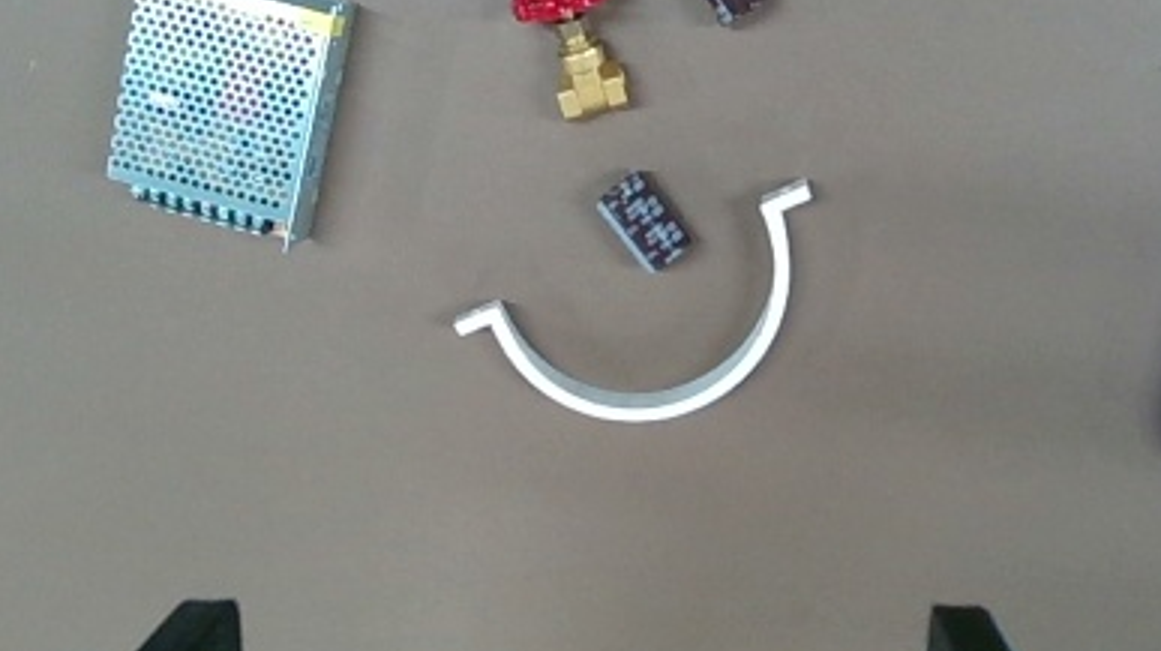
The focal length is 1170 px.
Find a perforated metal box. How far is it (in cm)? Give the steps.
Location: (232, 73)
Edge pixels: (120, 78), (332, 122)
Span in pixels = sqrt((332 - 120)**2 + (122 - 78)**2) = 217 px
Real span ~ 10.8 cm
Depth = focal length * real span / span in pixels = 1170 * 10.8 / 217 = 58.2 cm
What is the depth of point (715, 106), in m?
0.609
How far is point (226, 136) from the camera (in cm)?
59.5
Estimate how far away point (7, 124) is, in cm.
62.5
